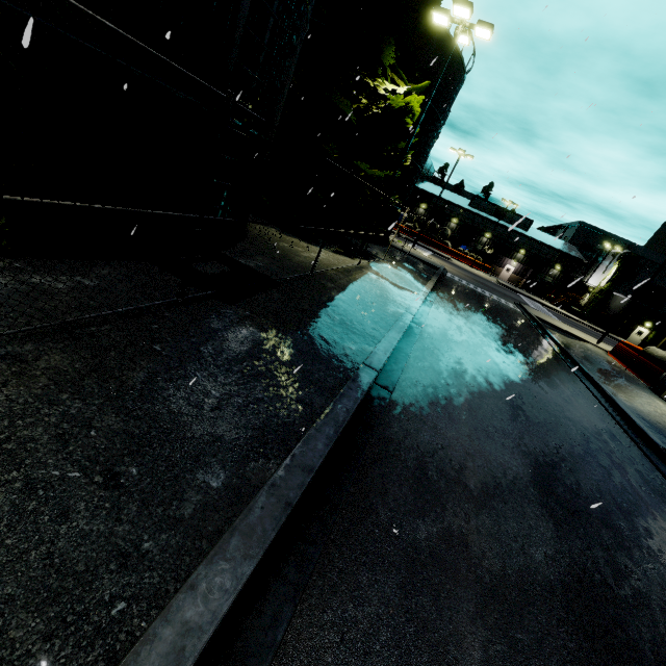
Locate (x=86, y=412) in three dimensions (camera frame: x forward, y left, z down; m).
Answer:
(3.21, 2.37, 0.77)

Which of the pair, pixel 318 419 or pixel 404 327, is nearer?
pixel 318 419

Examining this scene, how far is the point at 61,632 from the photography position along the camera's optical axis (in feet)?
6.79

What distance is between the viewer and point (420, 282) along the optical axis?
1948 centimetres

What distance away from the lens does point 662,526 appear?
587 centimetres

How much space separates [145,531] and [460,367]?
789cm

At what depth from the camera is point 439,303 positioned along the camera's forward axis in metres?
15.6

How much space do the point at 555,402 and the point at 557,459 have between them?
148 inches

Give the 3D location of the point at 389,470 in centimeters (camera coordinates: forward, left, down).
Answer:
(426, -73, 176)

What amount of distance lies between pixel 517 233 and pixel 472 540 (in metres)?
61.3

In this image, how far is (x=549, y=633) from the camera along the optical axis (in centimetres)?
320

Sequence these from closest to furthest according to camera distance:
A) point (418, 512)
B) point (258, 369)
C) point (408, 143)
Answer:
1. point (418, 512)
2. point (258, 369)
3. point (408, 143)

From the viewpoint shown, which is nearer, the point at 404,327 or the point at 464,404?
the point at 464,404

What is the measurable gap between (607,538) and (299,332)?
19.3ft

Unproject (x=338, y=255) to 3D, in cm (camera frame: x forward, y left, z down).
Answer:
(1516, -26, -353)

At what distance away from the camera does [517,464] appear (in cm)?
569

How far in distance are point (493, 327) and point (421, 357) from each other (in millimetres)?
9356

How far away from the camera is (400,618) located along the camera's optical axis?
2.76 metres

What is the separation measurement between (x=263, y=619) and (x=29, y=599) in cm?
149

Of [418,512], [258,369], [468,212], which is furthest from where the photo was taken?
[468,212]

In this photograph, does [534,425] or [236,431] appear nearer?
[236,431]

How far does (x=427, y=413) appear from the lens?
5961mm

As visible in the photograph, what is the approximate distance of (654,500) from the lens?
664cm
